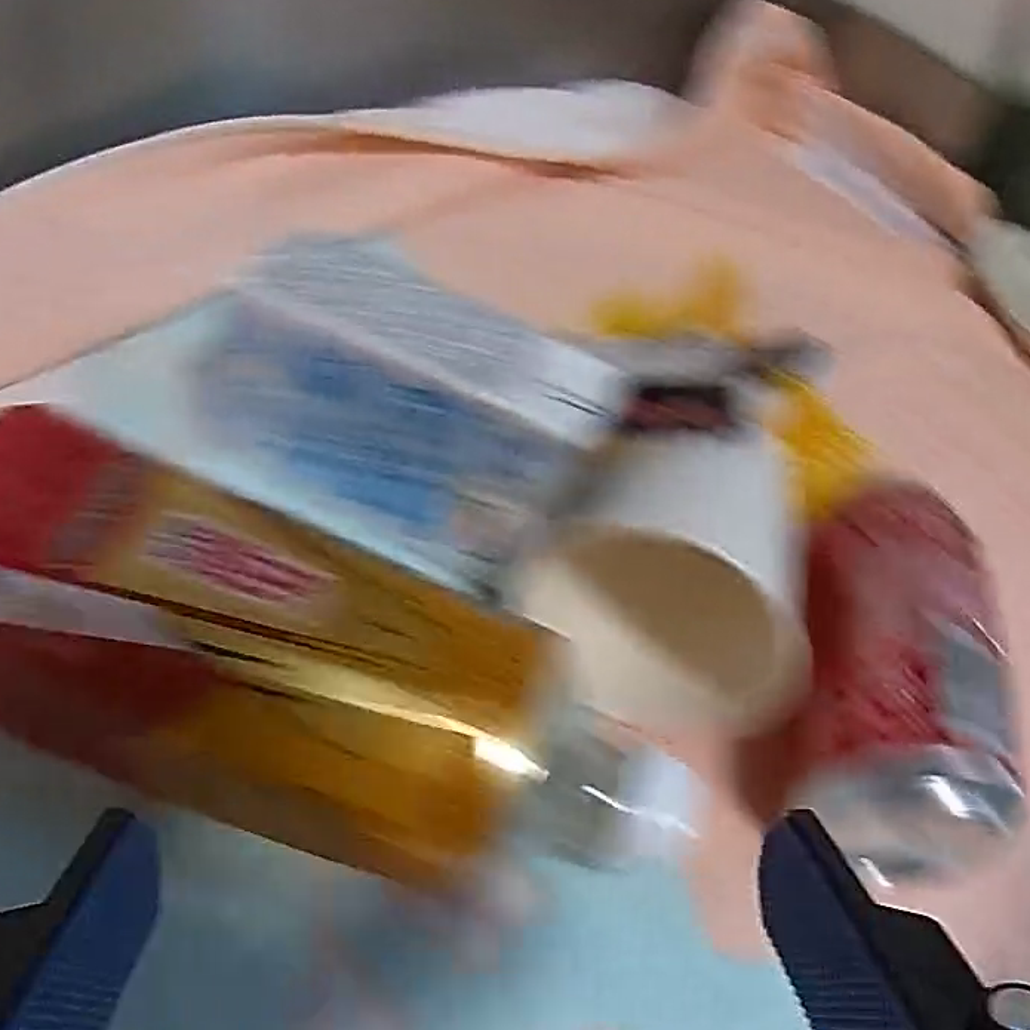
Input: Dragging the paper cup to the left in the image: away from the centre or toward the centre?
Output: toward the centre
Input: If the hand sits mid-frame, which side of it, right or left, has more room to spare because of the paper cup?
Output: left
